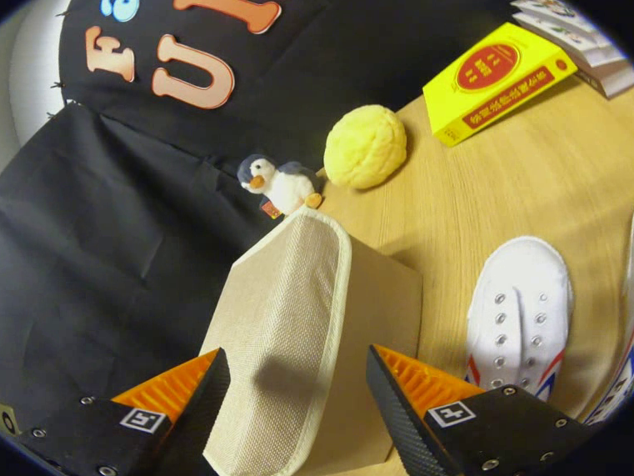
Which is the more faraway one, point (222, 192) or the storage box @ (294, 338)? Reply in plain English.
Seen from the camera, of point (222, 192) and the storage box @ (294, 338) the further one is point (222, 192).

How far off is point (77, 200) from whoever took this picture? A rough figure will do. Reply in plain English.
The distance from the camera to point (77, 200) comes out to 75cm.

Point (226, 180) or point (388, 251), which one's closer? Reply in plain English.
Of point (388, 251) and point (226, 180), the lower depth value goes to point (388, 251).

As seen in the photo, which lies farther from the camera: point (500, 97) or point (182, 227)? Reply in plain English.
Between point (500, 97) and point (182, 227), the one lying at greater depth is point (182, 227).

